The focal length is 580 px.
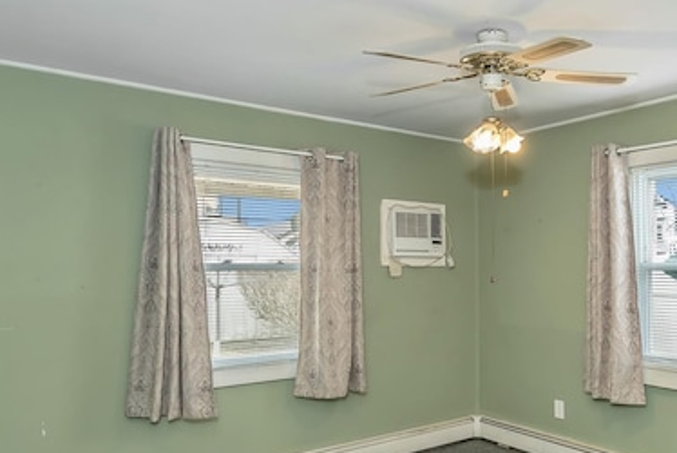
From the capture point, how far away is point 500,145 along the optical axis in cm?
270

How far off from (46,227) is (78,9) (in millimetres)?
1222

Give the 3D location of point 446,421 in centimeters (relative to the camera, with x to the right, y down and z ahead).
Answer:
(87, 157, 444)

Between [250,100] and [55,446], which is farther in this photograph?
[250,100]

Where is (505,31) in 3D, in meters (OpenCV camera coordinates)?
(0.72, -0.83, 2.47)

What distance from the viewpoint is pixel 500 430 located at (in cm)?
435

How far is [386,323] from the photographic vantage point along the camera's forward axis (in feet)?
14.0

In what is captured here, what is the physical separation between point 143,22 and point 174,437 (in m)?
2.26

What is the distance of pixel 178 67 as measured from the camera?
3.27 m

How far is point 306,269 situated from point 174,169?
989 millimetres

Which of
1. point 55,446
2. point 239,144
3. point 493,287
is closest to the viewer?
point 55,446

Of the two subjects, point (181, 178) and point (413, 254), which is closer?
point (181, 178)

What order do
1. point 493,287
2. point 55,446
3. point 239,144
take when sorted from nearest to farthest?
point 55,446
point 239,144
point 493,287

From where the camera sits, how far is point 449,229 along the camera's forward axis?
15.1ft

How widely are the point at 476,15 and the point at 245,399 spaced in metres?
2.64

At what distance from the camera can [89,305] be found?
11.1 ft

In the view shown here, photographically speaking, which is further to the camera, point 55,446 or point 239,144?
point 239,144

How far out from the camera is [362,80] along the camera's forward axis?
10.9ft

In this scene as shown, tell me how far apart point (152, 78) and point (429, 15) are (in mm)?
1739

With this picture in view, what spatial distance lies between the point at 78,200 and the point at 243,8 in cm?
154

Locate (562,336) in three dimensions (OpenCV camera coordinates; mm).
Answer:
(1621, 791, 3931)

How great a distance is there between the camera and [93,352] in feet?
11.0

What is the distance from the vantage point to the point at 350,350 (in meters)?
3.88
